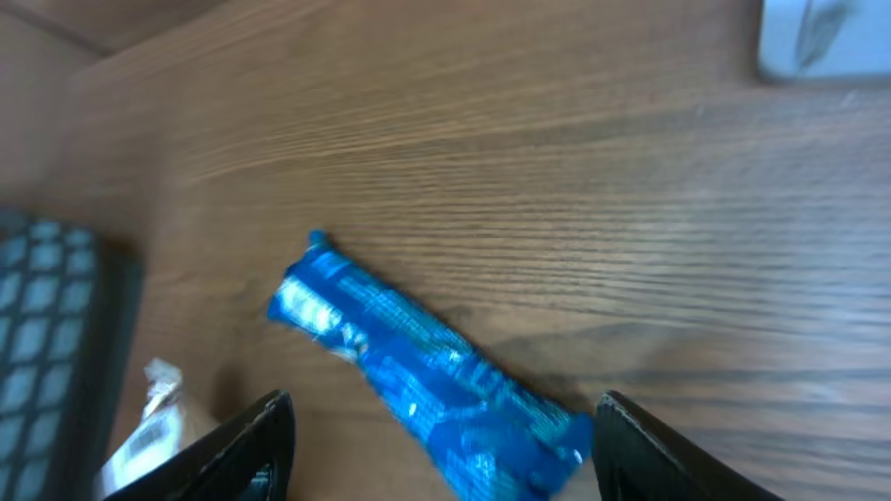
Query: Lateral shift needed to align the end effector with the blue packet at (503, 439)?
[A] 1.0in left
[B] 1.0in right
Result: B
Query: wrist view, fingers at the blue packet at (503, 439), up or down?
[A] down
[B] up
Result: A
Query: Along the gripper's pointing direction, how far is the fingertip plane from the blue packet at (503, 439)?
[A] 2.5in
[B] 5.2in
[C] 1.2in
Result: A
